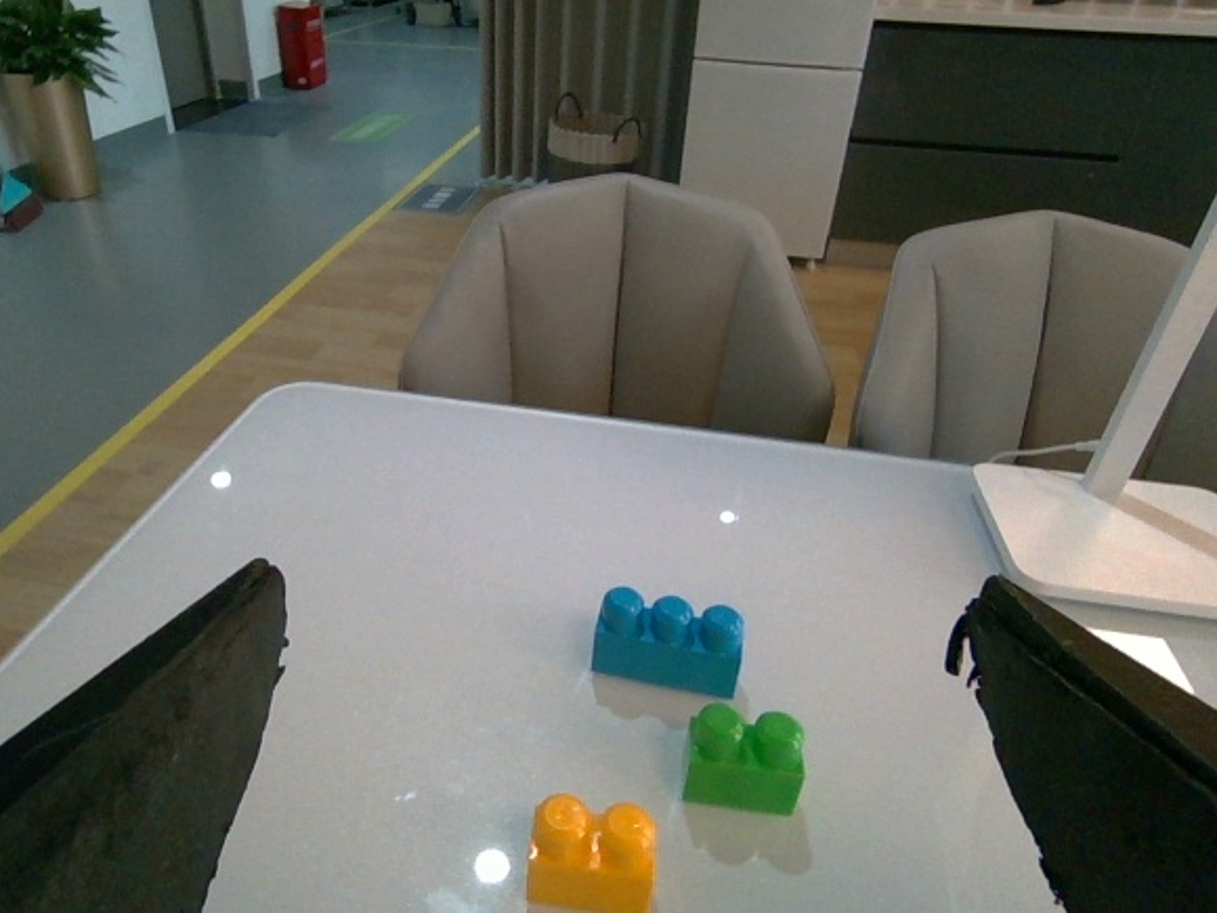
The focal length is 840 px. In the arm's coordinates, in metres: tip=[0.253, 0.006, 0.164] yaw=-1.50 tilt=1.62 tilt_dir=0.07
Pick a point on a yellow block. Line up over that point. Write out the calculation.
Yellow block: at (592, 851)
Spot straight below the gripper: below the image
Offset right in the image ≈ 0.022 m
Offset up in the image ≈ 0.180 m
Image right, in the arm's axes = (cos(yaw), sin(yaw)) = (cos(-1.50), sin(-1.50)) = (0.071, -0.997)
Image up, in the arm's axes = (-sin(yaw), cos(yaw)) = (0.997, 0.071)
Move = offset right * image right + offset up * image up = 0.022 * (0.071, -0.997) + 0.180 * (0.997, 0.071) = (0.181, -0.009) m
New position = tip + move = (0.253, 0.006) + (0.181, -0.009) = (0.434, -0.003) m
Length of the move = sqrt(0.181^2 + (-0.009)^2) = 0.181 m
Lined up before moving (within 0.02 m)? 0.181 >= 0.02, so no
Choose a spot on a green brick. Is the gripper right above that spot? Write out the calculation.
Green brick: at (745, 762)
Spot straight below the gripper: below the image
Offset right in the image ≈ 0.108 m
Offset up in the image ≈ 0.236 m
Image right, in the arm's axes = (cos(yaw), sin(yaw)) = (cos(-1.50), sin(-1.50)) = (0.071, -0.997)
Image up, in the arm's axes = (-sin(yaw), cos(yaw)) = (0.997, 0.071)
Move = offset right * image right + offset up * image up = 0.108 * (0.071, -0.997) + 0.236 * (0.997, 0.071) = (0.243, -0.091) m
New position = tip + move = (0.253, 0.006) + (0.243, -0.091) = (0.496, -0.085) m
Length of the move = sqrt(0.243^2 + (-0.091)^2) = 0.259 m
Lined up (within 0.02 m)? 0.259 >= 0.02, so no
